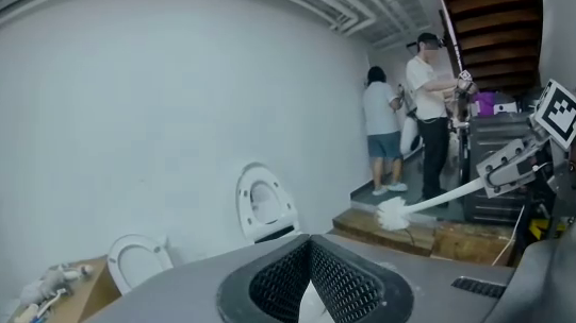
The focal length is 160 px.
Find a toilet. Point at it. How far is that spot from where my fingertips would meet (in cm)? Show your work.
Where the fingertips would meet: pixel (316, 230), depth ≈ 11.0 cm
Toilet: pixel (261, 204), depth ≈ 113.8 cm
Forward = object depth - fingertip depth = 113.8 - 11.0 = 102.8 cm
Right of the fingertips ≈ -33.1 cm
Down from the fingertips ≈ 30.0 cm
Total distance = √(forward² + right² + down²) = √(102.8² + (-33.1)² + 30.0²) = 112.1 cm
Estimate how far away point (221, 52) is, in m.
1.030
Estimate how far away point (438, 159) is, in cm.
135.5
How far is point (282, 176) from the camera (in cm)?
137.2
